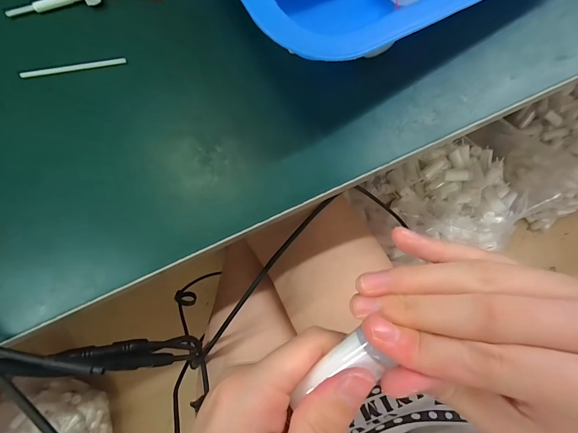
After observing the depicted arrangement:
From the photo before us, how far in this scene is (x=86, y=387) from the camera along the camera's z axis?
2.756ft

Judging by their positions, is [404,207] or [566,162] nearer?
[404,207]

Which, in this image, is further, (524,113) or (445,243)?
(524,113)

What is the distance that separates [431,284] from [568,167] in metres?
0.858

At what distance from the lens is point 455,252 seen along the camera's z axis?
0.409 feet

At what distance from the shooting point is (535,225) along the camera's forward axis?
2.896ft

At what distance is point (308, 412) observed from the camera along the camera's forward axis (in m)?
0.109

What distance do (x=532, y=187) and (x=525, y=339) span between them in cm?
90.8

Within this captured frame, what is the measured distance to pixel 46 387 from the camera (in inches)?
30.55

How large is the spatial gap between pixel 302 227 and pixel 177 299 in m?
0.337

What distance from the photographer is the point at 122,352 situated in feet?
0.718

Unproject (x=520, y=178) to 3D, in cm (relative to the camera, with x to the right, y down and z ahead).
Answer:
(60.1, -9.3, 81.4)

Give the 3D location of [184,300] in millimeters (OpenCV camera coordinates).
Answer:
(-183, 151, 553)

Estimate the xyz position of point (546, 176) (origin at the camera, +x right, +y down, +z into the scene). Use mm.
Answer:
(636, -93, 772)

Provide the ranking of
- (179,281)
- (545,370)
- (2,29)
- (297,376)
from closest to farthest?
(545,370) < (297,376) < (2,29) < (179,281)

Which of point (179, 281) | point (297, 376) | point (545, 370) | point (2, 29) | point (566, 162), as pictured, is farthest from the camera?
point (566, 162)

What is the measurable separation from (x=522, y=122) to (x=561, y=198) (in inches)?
8.81

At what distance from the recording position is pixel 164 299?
20.75 inches

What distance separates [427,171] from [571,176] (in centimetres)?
45.1

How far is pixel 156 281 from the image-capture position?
51.7cm

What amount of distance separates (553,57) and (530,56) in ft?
0.042

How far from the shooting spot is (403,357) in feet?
0.352

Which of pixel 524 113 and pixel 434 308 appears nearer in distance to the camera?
pixel 434 308
